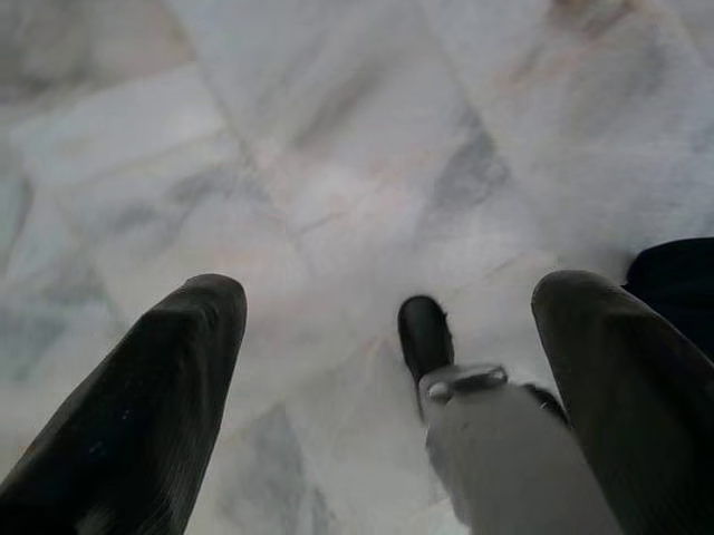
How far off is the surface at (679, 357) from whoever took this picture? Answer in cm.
6

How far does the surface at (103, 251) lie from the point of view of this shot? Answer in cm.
67

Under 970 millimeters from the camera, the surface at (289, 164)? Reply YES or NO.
YES.

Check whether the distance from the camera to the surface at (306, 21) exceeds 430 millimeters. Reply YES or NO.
YES.

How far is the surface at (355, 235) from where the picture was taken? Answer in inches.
26

